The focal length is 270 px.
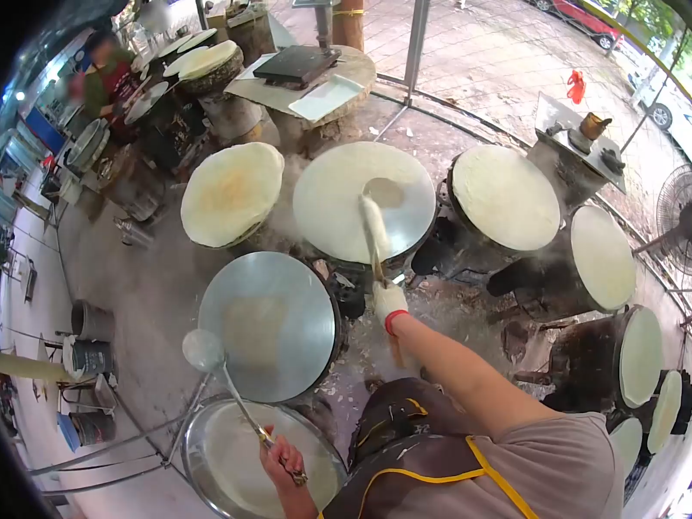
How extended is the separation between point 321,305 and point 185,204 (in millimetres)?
597

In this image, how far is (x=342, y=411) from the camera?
4.158ft

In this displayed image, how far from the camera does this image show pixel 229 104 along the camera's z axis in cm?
138.5

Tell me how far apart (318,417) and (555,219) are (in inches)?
46.22

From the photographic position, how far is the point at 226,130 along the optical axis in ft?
5.476

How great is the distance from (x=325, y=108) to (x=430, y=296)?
1.118 meters

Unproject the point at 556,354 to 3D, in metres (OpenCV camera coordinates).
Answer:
(1.006, 0.466, 0.923)

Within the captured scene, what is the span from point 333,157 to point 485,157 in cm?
49.9

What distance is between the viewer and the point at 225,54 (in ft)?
3.733

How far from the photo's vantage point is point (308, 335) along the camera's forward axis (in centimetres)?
61.2

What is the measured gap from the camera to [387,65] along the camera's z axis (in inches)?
94.46

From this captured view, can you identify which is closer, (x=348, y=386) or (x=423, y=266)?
(x=423, y=266)

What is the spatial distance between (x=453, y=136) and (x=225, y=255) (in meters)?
1.900

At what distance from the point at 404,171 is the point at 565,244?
578 millimetres

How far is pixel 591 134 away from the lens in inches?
24.48

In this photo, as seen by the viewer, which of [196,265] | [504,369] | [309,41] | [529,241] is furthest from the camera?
[309,41]

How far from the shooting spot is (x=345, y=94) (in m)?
0.979

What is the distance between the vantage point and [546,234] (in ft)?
2.085

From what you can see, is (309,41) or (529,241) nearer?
(529,241)

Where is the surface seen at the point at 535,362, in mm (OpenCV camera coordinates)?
(1173, 651, 1260)

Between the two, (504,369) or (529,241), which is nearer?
(529,241)

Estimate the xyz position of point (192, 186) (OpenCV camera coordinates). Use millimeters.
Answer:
(-544, -252, 794)

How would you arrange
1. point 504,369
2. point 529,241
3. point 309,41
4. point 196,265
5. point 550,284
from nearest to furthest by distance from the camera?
1. point 529,241
2. point 550,284
3. point 504,369
4. point 196,265
5. point 309,41
